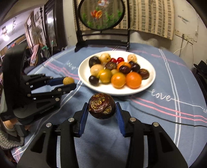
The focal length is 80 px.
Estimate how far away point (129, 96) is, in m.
0.193
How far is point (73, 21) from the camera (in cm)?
104.0
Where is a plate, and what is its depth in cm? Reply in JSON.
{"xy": [149, 85], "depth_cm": 17.1}
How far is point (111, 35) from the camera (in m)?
0.996
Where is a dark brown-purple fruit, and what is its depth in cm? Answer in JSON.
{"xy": [102, 108], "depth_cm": 10.4}
